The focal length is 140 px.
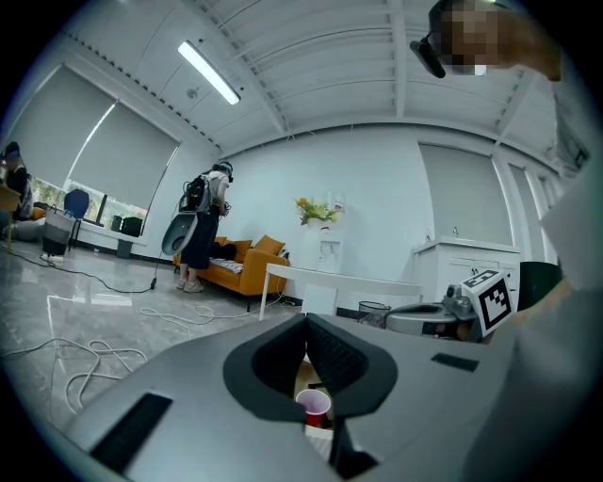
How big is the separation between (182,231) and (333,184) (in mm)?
1791

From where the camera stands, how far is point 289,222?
188.9cm

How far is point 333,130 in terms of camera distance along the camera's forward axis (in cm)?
200.6

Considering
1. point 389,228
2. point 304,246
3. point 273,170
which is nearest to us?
point 304,246

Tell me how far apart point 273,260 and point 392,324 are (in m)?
1.311

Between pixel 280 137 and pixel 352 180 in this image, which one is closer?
pixel 352 180

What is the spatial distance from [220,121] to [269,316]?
3.492 m

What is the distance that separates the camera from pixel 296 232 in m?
1.819

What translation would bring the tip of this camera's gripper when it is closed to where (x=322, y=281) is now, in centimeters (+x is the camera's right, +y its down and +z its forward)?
(3.0, 3.1, 18.7)

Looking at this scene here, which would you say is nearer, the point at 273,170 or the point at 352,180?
the point at 352,180

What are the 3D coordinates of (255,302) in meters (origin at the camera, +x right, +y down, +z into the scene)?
(-0.527, 0.645, 1.421)

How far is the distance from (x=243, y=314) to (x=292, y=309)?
0.572 meters

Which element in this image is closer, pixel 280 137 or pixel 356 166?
pixel 356 166

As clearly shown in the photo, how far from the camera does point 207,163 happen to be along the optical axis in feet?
9.050

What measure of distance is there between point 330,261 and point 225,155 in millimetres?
3480

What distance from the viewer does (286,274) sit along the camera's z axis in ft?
1.139

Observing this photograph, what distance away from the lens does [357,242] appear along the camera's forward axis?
1.518 metres

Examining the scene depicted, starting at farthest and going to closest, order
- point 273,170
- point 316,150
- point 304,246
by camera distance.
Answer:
point 273,170 → point 316,150 → point 304,246

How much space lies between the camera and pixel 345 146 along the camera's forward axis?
185.1 cm

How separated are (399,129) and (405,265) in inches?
80.31

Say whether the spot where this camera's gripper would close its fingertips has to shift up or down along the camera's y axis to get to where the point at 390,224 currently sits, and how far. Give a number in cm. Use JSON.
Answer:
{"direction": "up", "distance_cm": 25.5}

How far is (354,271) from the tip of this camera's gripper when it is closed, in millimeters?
1473

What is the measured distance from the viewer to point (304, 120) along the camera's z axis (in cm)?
203.6

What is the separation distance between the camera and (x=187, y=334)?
53.6 cm

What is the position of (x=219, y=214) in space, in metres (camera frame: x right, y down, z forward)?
(-0.942, -0.315, 1.412)

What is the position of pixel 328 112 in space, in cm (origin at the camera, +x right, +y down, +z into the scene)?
(38.0, -212.3, 181.9)

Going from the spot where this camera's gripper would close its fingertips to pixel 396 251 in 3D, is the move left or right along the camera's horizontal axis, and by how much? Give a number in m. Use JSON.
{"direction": "right", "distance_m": 0.948}
